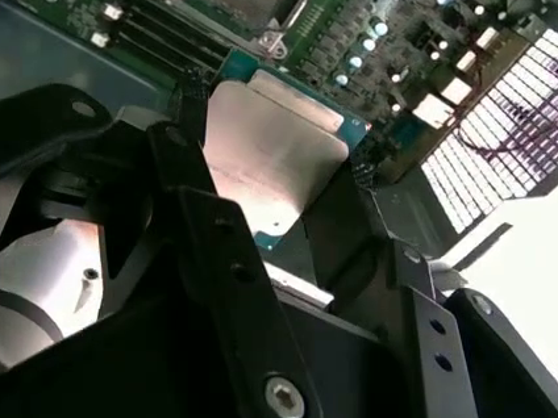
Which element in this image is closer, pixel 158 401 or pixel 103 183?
pixel 158 401

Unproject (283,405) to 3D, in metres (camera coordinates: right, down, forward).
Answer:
(0.000, 0.024, 0.065)

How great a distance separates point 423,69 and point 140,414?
339mm

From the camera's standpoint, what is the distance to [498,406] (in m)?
0.101

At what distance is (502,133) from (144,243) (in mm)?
259

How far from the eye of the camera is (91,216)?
10.4 centimetres

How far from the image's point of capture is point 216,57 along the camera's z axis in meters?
0.344

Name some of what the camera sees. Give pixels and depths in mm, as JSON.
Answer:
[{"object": "cpu", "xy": [270, 157], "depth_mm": 146}]

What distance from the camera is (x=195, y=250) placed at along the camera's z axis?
0.079m

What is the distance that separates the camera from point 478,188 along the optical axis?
29.0 cm

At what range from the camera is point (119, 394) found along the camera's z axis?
6.1 centimetres

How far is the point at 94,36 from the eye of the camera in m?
0.314

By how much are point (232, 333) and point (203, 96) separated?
0.080 metres

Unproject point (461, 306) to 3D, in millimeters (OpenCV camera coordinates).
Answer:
(38, 20, 114)

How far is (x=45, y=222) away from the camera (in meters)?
0.099

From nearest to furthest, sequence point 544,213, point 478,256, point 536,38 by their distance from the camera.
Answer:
point 544,213
point 478,256
point 536,38

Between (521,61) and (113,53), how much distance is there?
0.838 feet

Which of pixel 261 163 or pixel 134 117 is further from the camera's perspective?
pixel 261 163
